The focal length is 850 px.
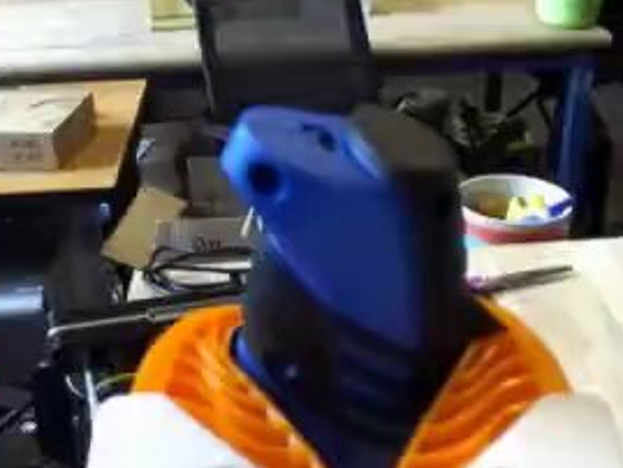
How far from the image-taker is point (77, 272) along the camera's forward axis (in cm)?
125.3

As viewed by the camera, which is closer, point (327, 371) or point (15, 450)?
point (327, 371)

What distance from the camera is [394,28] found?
2.11 metres

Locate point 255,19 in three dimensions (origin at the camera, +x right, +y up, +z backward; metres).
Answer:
(-0.123, 0.479, -1.913)

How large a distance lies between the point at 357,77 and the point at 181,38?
40.6 centimetres

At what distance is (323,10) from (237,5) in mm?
203

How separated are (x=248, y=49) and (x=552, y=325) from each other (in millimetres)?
1267

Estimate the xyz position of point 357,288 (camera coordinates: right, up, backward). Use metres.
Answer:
(0.008, -0.009, -0.147)

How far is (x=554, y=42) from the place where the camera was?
80.32 inches

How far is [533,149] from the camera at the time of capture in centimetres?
260.9

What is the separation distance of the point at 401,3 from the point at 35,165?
1340 millimetres

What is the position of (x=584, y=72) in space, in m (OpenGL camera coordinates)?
(0.676, 0.399, -2.078)

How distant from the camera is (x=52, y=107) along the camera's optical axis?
4.414 feet

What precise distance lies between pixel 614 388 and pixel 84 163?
34.57 inches

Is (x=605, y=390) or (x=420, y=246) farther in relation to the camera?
(x=605, y=390)

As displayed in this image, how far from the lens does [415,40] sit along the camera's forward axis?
2018 millimetres

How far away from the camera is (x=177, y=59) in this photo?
5.802 ft

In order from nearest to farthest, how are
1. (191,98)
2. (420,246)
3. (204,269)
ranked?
1. (420,246)
2. (204,269)
3. (191,98)

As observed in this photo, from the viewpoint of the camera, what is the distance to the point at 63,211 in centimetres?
123.7

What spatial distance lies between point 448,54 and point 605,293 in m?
1.30

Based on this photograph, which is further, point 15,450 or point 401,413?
point 15,450

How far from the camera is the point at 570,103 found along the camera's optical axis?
6.939 feet

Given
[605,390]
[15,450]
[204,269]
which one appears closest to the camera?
[15,450]
